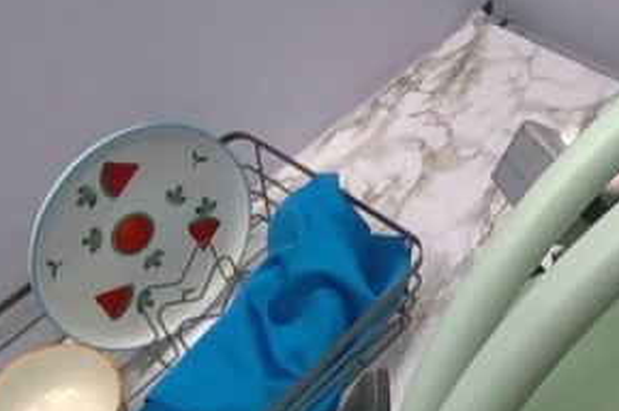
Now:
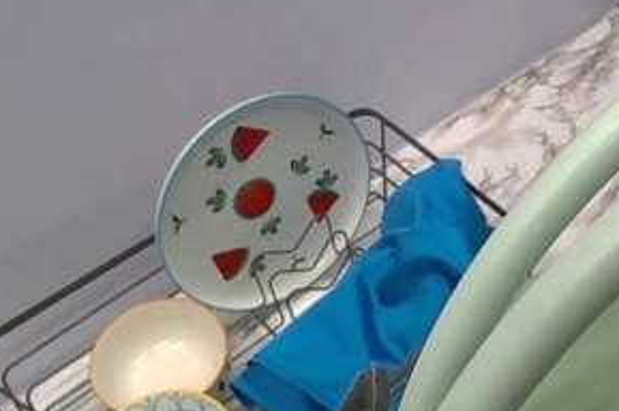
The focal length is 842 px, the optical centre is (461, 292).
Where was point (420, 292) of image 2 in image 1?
[311, 307]
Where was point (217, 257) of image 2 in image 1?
[101, 298]
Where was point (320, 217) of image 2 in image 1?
[203, 245]
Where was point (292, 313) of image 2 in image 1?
[185, 345]
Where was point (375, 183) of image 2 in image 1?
[257, 205]
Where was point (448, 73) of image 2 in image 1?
[319, 89]
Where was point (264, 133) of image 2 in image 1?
[134, 167]
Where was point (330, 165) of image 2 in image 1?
[208, 192]
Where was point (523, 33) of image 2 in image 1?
[389, 43]
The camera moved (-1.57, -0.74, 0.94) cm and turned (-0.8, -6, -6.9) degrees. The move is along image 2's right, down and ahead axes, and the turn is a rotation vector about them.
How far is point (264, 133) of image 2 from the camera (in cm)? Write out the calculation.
Same point in image 1: (134, 167)
Lens distortion: small
Corrected for the turn = (134, 167) rotated by (0.8, 6, 6.9) degrees = (248, 127)
Shift in x = 248 - 264 = -16 px
Pixels from centre = 248 - 461 = -213 px
Depth = (focal length * move right - pixels from centre * move ahead) / shift = (842 * (-1.57) - (-213) * 0.94) / (-16) = (-1321.94 - (-200.22)) / (-16) = -1121.72 / (-16) = 70.1 cm
